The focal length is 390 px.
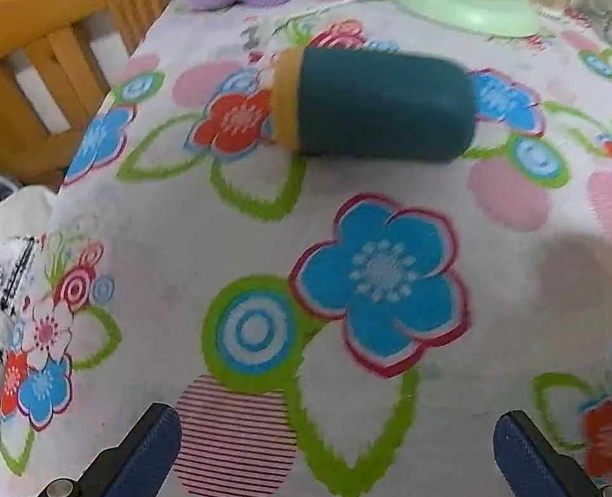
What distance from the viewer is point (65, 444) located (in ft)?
0.489

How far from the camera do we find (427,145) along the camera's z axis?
203 millimetres

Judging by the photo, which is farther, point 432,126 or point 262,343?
point 432,126

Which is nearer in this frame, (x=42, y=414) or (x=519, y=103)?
(x=42, y=414)

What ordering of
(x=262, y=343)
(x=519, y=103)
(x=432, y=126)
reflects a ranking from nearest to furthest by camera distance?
(x=262, y=343)
(x=432, y=126)
(x=519, y=103)

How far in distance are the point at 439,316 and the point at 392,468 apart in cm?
7.2

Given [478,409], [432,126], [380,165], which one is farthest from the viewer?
[380,165]

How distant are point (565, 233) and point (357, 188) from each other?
12.4 centimetres

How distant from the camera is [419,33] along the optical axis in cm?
31.1

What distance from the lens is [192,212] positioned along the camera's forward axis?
0.215m

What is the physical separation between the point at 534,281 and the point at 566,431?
7.8cm

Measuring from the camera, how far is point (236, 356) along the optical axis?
16.9 centimetres

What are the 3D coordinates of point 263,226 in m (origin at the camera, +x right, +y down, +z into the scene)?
(-0.022, -0.011, 0.205)

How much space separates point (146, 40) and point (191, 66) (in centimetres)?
10.8

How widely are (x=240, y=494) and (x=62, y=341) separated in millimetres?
126

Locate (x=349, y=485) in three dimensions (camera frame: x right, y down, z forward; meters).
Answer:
(0.016, 0.094, 0.135)

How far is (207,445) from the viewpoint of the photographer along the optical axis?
0.148 metres

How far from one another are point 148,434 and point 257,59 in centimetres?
29.4

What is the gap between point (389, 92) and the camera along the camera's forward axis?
0.615ft

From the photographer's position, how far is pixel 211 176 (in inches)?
8.99

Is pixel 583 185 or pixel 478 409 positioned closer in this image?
pixel 478 409

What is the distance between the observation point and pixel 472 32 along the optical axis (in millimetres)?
314

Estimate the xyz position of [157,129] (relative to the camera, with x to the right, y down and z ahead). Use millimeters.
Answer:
(-107, -88, 261)
